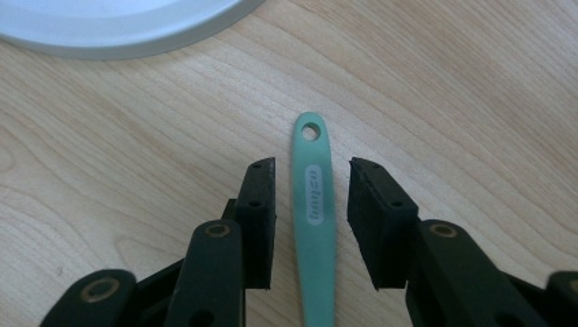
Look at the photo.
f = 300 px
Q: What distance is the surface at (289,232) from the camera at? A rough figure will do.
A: 11 cm.
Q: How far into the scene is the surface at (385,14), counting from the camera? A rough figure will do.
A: 13 cm.
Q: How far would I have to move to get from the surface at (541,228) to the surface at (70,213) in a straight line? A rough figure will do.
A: 21 cm.
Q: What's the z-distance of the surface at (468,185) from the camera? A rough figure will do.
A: 13 cm.
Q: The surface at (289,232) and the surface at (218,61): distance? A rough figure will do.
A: 8 cm.
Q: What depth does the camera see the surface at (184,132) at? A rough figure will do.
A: 13 cm.
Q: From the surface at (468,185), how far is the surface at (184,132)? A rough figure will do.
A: 13 cm.
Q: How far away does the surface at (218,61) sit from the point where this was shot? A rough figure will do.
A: 13 cm.
